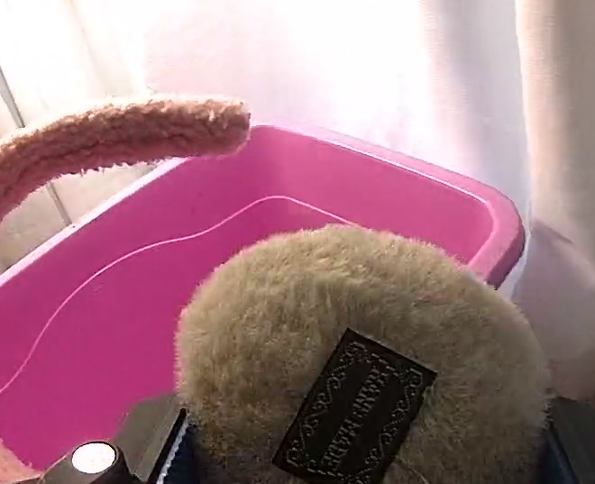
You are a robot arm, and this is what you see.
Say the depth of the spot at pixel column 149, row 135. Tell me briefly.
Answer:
The camera is 18.2 cm from the spot at pixel column 149, row 135.
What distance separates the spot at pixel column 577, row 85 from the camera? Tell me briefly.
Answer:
21.4 cm or so.
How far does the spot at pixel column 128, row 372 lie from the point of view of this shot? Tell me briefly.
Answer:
The depth is 42.2 cm.
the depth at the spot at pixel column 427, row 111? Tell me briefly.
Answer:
Roughly 30.5 cm from the viewpoint.
